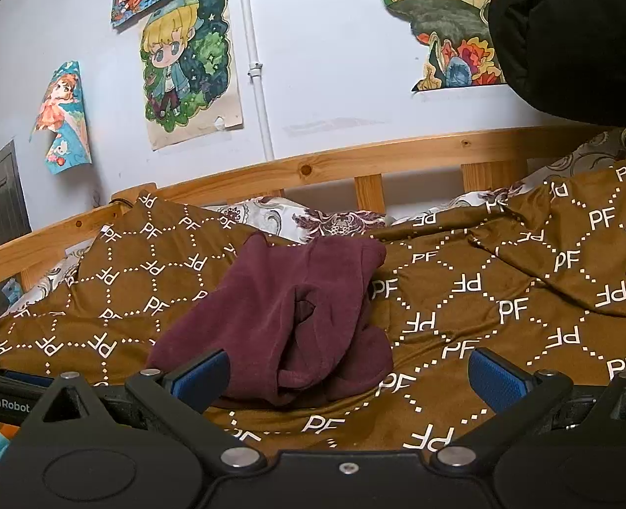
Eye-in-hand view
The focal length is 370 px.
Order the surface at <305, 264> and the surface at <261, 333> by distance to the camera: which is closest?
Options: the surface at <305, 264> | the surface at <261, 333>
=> the surface at <261, 333>
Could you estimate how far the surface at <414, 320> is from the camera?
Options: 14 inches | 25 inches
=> 14 inches
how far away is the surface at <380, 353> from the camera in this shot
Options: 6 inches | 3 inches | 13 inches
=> 13 inches
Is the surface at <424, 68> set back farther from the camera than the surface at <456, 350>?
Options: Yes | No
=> Yes
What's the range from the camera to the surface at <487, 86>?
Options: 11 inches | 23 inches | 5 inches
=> 23 inches
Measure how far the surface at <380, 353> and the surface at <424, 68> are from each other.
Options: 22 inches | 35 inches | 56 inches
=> 22 inches
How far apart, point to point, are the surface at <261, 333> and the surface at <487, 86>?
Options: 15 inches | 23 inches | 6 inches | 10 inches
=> 23 inches
